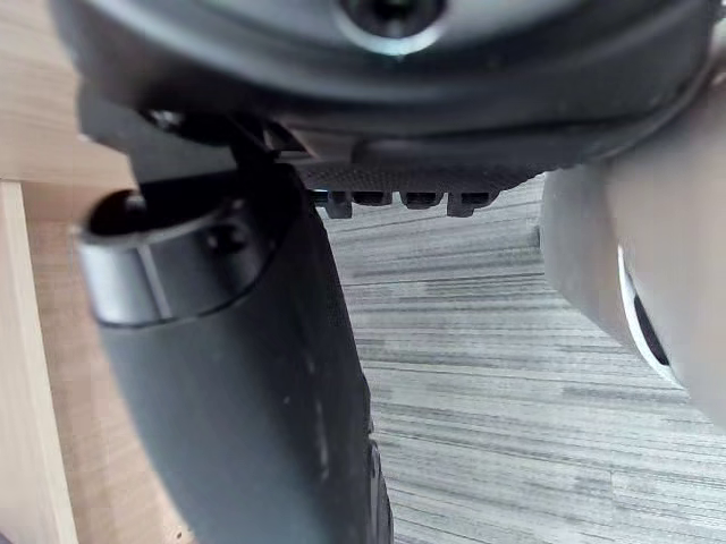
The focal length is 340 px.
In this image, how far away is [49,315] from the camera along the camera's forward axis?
48.6 centimetres

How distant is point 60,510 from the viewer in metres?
0.408

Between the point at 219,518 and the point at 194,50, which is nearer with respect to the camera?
the point at 194,50

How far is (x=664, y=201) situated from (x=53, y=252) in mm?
684

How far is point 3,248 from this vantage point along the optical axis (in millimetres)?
386

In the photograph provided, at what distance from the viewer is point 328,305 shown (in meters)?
0.063

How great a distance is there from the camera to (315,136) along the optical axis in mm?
53

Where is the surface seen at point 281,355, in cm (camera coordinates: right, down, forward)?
(-1.4, 1.2, 5.4)

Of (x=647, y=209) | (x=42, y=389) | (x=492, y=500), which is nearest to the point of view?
(x=647, y=209)

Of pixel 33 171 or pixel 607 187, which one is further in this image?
pixel 33 171

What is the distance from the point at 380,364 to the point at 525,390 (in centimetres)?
27.0

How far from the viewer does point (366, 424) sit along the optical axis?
0.083m

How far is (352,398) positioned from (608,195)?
0.316 ft

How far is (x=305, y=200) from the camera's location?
0.201 feet

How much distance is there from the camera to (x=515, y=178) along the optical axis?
0.076 metres

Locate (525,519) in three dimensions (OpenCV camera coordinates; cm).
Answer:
(26.7, 41.7, 58.8)

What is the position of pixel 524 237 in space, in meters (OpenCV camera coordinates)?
(0.245, -0.065, 0.544)

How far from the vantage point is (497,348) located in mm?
581

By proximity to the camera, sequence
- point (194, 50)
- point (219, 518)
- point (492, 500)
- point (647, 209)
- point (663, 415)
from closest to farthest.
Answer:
1. point (194, 50)
2. point (219, 518)
3. point (647, 209)
4. point (663, 415)
5. point (492, 500)

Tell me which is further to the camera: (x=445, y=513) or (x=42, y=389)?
(x=445, y=513)

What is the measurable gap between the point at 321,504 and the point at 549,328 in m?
0.560

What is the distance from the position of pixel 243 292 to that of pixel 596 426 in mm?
637

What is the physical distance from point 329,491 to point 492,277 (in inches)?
21.86
